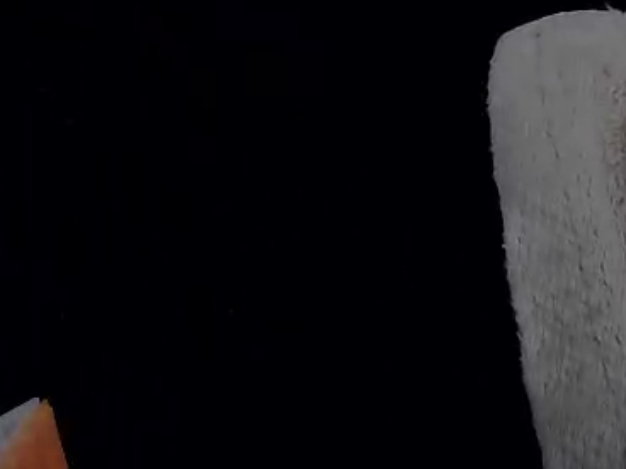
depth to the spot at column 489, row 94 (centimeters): 14.8
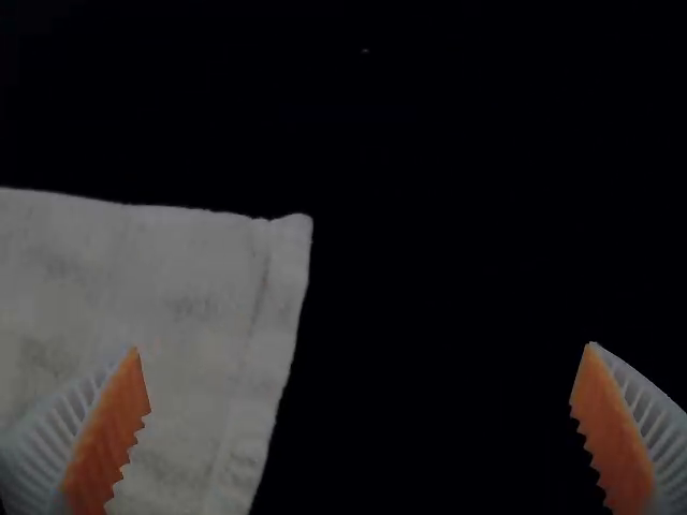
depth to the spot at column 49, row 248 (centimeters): 25.3
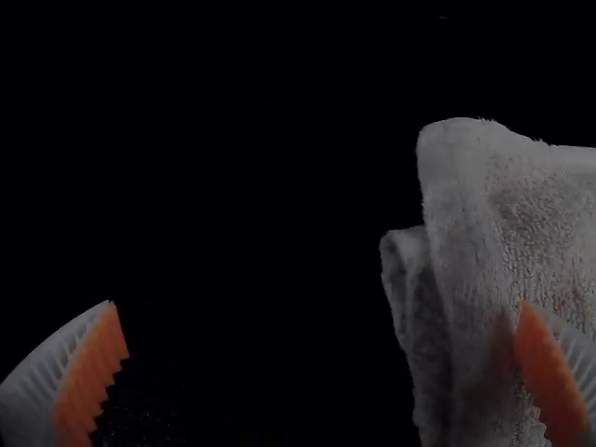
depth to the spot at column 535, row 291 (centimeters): 15.1
